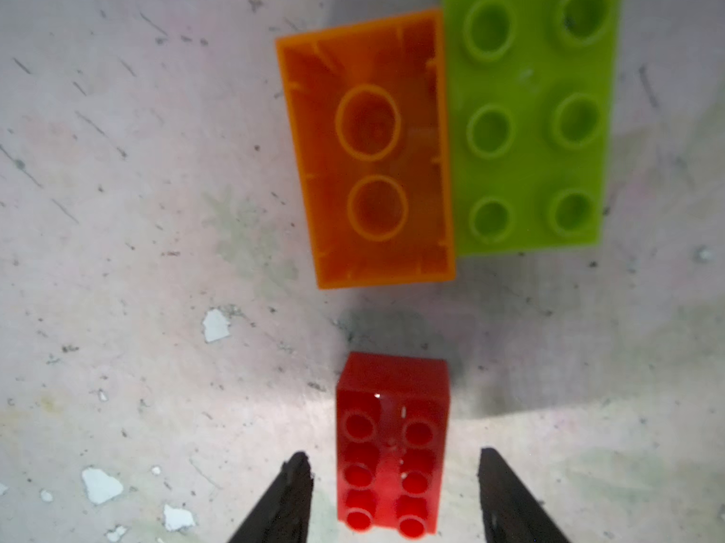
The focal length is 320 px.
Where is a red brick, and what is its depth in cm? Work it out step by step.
Location: (390, 430)
Endpoints: (336, 441), (444, 451)
Size in pixels = √((444 − 336)² + (451 − 441)²) = 108 px
Actual size ≈ 3.1 cm
Depth = focal length × actual size / size in pixels = 320 × 3.1 / 108 = 9.2 cm
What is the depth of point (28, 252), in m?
0.112
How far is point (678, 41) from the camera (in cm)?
7.3
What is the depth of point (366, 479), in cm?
9.2
